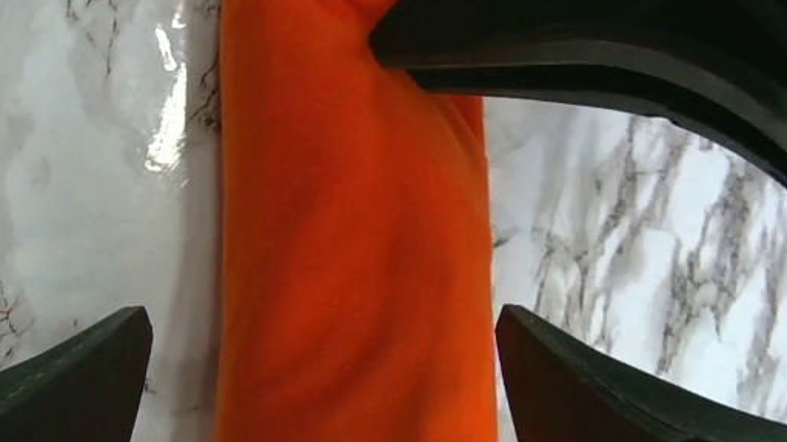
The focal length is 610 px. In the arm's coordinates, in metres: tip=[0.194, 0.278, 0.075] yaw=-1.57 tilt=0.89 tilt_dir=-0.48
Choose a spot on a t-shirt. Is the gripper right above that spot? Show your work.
T-shirt: at (342, 176)
Going straight down, the gripper lands at: (296, 309)
Error right in the picture ≈ 0.015 m
Error up in the picture ≈ 0.035 m
Picture right, in the arm's axes = (cos(yaw), sin(yaw)) = (cos(-1.57), sin(-1.57)) = (0.001, -1.000)
Picture up, in the arm's axes = (-sin(yaw), cos(yaw)) = (1.000, 0.001)
Move = error right · picture right + error up · picture up = 0.015 · (0.001, -1.000) + 0.035 · (1.000, 0.001) = (0.035, -0.015) m
New position = tip + move = (0.194, 0.278) + (0.035, -0.015) = (0.229, 0.263) m
Length of the move = √(0.035² + (-0.015)²) = 0.038 m
Lined up (within 0.02 m)? 0.038 ≥ 0.02, so no
